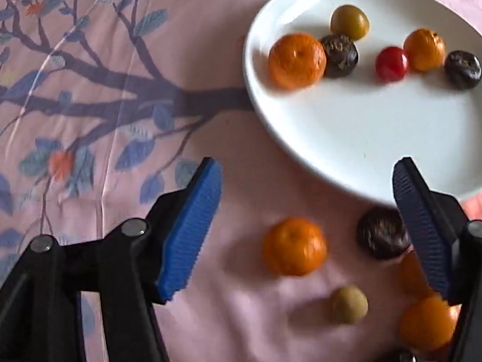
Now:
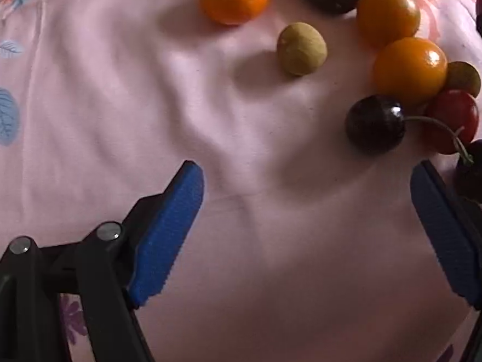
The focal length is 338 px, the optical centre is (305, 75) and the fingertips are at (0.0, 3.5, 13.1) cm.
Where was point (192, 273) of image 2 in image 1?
out of view
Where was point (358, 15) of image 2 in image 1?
[400, 264]
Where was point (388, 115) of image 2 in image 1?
out of view
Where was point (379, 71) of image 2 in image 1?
[406, 324]
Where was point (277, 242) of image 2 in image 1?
out of view
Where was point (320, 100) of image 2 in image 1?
[356, 341]
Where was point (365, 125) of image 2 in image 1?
out of view
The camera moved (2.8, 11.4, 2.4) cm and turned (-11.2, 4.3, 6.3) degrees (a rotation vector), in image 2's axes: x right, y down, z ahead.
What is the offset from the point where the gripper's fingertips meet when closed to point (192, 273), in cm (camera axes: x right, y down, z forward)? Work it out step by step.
In image 1: out of view, so can't triangulate
Depth by eye: about 11.4 cm
Right of the camera: about -4.6 cm
Down from the camera: about 8.0 cm
From the fingertips = (right, down, depth) - fingertips = (-4.6, 8.0, 11.4) - (0.0, 3.5, 13.1) = (-4.6, 4.5, -1.7) cm
Would the fingertips close on that exact spot? no
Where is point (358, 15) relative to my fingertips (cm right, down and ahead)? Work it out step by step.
In image 1: (400, 264)
Lens distortion: too large to triangulate
Depth by eye: about 18.2 cm
Right of the camera = (x - centre x) * depth / focal length = (358 - 305) * 18.2 / 338 = 2.9 cm
Down from the camera = (y - centre y) * depth / focal length = (15 - 75) * 18.2 / 338 = -3.2 cm
From the fingertips = (right, down, depth) - fingertips = (2.9, -3.2, 18.2) - (0.0, 3.5, 13.1) = (2.9, -6.7, 5.1) cm
Would the fingertips close on that exact spot? no
